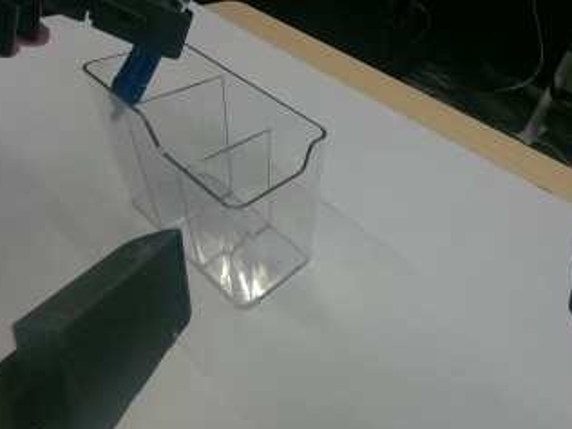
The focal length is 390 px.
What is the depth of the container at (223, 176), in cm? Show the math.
Physical size ≈ 15.0 cm
Opposite edges: (117, 57), (308, 247)
Size in pixels = √((308 − 117)² + (247 − 57)²) = 269 px
Distance = focal length × physical size ÷ size in pixels = 390 × 15.0 ÷ 269 = 21.7 cm
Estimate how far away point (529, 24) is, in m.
1.548
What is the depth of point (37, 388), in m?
0.052
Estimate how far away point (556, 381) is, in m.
0.222
